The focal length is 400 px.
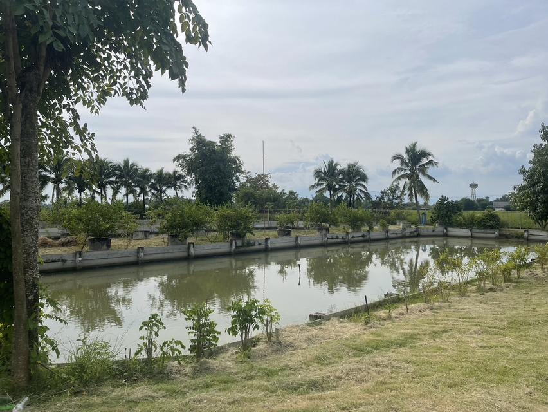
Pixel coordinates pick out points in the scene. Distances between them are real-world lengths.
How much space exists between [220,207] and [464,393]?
19023 millimetres

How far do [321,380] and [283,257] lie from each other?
15539 millimetres

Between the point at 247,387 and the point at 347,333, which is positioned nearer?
the point at 247,387

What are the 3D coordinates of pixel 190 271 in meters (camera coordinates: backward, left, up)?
(-14.52, 3.01, -2.38)

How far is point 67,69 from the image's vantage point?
393 cm

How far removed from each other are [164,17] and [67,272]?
492 inches

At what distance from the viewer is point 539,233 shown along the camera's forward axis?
25500 mm

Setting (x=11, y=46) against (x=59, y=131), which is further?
(x=59, y=131)

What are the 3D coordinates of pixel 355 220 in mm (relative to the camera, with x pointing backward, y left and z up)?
(-28781, -5828, -1037)

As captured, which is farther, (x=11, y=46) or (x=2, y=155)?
(x=2, y=155)

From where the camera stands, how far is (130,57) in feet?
13.4

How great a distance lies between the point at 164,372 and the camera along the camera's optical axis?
3959mm

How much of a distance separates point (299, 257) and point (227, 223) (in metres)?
4.19

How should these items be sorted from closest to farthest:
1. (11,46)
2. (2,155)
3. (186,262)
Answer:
(11,46), (2,155), (186,262)

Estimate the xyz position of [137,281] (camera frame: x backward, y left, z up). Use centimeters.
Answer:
(-1266, 431, -238)

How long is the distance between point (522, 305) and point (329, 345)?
3.97 m

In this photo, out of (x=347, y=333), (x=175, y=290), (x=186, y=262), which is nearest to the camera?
(x=347, y=333)

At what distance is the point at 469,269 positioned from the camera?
886 cm

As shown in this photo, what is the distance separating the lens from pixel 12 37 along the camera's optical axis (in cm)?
320

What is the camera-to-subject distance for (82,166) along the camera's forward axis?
4.39 metres

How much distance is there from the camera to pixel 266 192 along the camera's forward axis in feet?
133

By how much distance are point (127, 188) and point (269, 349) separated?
34.2 meters

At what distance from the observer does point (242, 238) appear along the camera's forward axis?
20875 mm
